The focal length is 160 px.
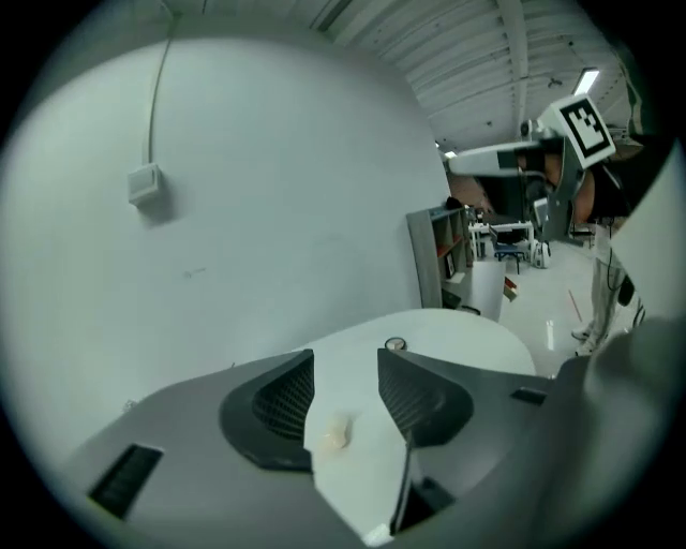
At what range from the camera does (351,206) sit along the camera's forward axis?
0.61m

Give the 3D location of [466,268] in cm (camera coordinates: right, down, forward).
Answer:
(112.9, -4.7, 128.0)

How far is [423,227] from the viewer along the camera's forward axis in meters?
0.78

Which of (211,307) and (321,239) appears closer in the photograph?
(211,307)

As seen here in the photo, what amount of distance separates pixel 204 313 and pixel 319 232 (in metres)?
0.42

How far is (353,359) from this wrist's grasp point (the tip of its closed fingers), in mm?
283

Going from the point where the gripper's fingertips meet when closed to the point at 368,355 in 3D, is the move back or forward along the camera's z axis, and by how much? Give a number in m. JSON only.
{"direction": "forward", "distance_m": 0.243}

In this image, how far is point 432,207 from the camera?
1049 mm

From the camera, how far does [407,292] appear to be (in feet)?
2.82

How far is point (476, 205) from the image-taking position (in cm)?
398.0

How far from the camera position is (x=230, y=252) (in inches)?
14.83

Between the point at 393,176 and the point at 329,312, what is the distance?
76.6cm

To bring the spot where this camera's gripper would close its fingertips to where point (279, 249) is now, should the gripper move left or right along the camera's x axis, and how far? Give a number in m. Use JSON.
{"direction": "left", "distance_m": 0.200}

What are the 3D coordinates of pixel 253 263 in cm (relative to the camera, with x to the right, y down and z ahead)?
(-25.2, -2.9, 41.3)

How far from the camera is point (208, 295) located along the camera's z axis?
34.5cm

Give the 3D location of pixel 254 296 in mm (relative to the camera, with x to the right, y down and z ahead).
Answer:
(-252, 64, 418)

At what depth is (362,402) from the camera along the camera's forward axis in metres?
0.24

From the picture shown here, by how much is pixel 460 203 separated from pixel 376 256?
1.12 metres

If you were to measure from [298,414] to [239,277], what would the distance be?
0.42 meters

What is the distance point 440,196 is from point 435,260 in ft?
2.43

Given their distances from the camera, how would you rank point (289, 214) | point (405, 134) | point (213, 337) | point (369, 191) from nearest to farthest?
point (213, 337) → point (289, 214) → point (369, 191) → point (405, 134)

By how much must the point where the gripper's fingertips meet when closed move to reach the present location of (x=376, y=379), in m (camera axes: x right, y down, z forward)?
(0.056, 0.155, 0.173)

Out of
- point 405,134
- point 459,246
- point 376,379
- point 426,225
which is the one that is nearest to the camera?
point 376,379

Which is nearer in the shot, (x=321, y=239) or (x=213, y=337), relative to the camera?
(x=213, y=337)

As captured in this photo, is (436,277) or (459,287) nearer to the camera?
(436,277)

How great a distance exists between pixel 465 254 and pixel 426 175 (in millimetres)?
791

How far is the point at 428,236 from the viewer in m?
0.78
